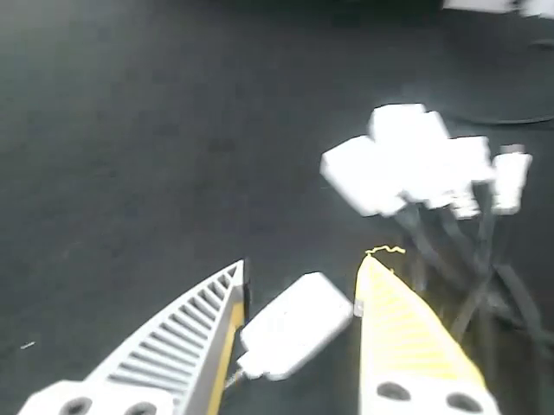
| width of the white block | 0.032 m. |
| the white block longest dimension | 0.061 m. |
